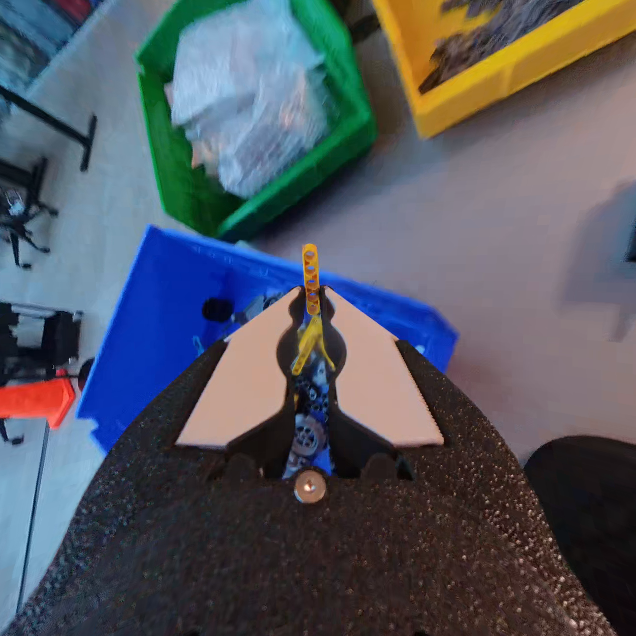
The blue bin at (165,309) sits 302 millimeters from the camera.
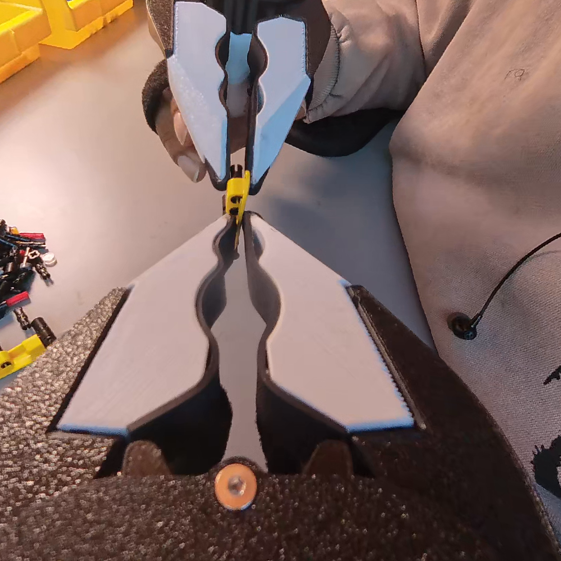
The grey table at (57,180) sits 286 millimeters from the camera.
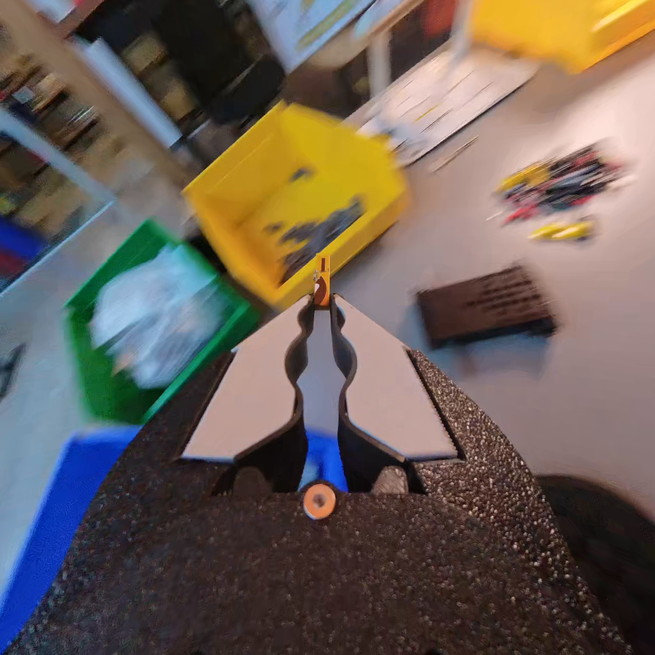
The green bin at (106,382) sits 363 millimeters from the camera.
